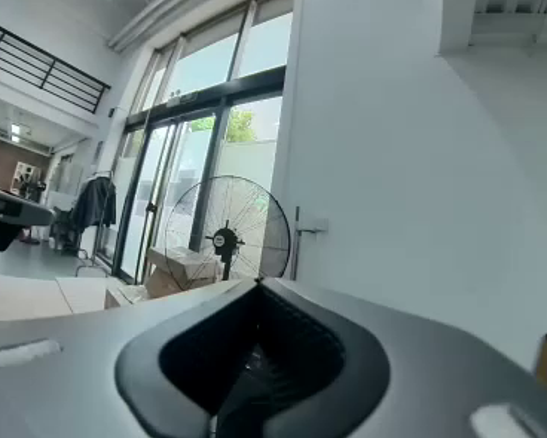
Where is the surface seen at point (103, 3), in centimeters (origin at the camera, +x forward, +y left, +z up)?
(259.4, 364.6, 438.6)

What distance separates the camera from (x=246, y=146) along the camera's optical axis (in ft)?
6.961

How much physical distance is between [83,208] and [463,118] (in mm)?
4069

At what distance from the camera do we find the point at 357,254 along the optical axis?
1.257 meters

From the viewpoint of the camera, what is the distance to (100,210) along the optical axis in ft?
8.742

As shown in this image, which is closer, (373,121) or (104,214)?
(373,121)

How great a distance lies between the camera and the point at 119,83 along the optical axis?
3.370 meters

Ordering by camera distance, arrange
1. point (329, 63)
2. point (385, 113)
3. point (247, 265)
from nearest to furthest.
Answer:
point (385, 113) → point (329, 63) → point (247, 265)

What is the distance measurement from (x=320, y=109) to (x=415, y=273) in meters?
1.180

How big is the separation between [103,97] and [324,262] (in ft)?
17.640

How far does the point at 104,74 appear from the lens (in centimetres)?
347.7

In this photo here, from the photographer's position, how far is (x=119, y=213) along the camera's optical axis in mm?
3034

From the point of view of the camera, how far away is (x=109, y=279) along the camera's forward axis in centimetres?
261.0

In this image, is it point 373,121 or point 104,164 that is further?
point 104,164

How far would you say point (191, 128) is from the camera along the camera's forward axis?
2.524 m

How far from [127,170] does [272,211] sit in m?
2.899

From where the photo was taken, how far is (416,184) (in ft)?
3.688

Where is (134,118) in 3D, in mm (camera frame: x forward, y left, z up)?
(3171, 2396, 1652)

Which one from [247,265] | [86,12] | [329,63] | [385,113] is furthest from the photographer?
[86,12]

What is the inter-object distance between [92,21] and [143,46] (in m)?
1.450

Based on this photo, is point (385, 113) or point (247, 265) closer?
point (385, 113)

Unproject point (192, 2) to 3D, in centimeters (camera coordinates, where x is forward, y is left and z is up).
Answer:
(245.7, 131.0, 348.2)

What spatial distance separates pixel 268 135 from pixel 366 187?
113.9 centimetres
